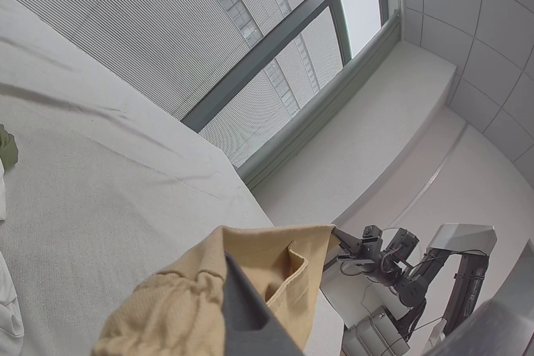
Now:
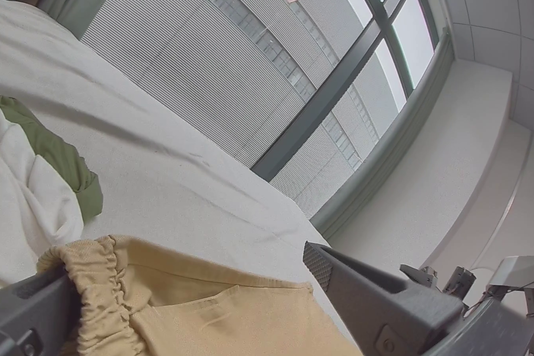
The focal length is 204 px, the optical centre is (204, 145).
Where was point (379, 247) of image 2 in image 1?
[298, 201]
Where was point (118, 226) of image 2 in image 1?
[30, 170]
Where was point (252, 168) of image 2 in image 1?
[186, 113]
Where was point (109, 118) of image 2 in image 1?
[29, 83]
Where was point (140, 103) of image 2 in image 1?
[65, 61]
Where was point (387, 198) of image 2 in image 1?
[312, 155]
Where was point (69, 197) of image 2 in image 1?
out of view
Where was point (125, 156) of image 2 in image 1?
[40, 116]
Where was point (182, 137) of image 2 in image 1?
[104, 92]
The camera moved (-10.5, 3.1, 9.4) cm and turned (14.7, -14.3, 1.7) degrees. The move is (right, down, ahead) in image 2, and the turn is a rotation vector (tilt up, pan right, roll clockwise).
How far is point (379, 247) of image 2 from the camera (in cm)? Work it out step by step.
Match in image 1: (298, 201)
Lens distortion: too large to triangulate
Depth ≈ 132.5 cm
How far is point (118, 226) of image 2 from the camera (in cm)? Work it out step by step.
Match in image 1: (30, 170)
Lens distortion: too large to triangulate
Depth ≈ 19.3 cm
